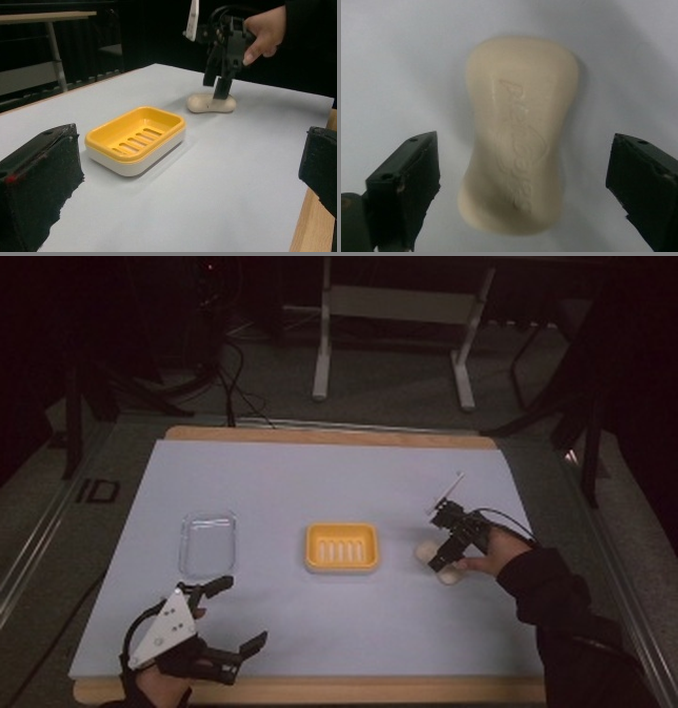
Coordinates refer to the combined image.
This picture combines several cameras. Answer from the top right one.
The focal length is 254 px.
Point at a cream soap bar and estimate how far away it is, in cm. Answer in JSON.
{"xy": [516, 131], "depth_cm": 10.8}
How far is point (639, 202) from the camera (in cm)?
8.2
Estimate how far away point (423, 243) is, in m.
0.155
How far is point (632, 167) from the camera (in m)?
0.086
